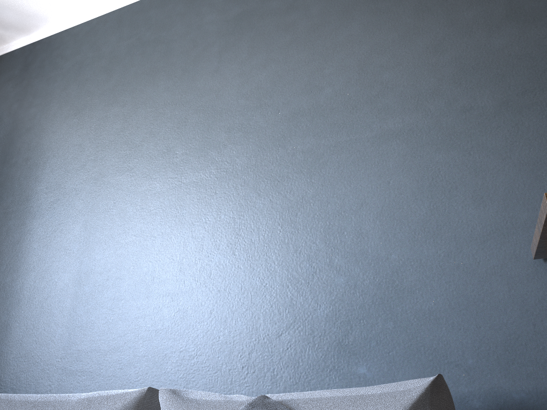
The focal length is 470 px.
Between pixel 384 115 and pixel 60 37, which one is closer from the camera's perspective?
pixel 384 115

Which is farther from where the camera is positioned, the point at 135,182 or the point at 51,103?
the point at 51,103

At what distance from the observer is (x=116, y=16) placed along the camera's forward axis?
2814 millimetres

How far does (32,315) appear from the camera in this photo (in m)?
2.24

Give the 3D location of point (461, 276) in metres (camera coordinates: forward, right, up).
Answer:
(1.55, 0.61, -0.21)

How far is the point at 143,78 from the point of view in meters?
2.52

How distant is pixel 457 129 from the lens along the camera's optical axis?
172cm

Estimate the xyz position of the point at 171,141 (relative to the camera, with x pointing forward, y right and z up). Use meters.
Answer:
(2.27, -0.49, 0.34)

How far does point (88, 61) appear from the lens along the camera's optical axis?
2765 millimetres

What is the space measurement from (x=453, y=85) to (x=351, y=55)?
0.46 m

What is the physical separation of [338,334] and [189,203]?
34.9 inches

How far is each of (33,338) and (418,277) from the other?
1.74 metres

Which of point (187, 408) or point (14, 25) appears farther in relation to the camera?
point (14, 25)

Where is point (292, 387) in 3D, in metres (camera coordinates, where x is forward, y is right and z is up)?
(1.64, 0.07, -0.60)

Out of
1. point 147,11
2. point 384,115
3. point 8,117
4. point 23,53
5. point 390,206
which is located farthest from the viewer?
point 23,53

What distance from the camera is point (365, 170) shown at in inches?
71.4

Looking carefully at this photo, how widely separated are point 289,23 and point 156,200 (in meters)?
1.04

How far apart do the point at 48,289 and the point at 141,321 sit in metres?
0.59

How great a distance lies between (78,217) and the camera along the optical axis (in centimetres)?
235

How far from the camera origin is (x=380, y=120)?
186 centimetres

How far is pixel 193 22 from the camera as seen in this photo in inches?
99.0

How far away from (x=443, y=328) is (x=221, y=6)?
1.91m

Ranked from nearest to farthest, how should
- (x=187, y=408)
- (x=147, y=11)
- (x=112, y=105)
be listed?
(x=187, y=408) → (x=112, y=105) → (x=147, y=11)
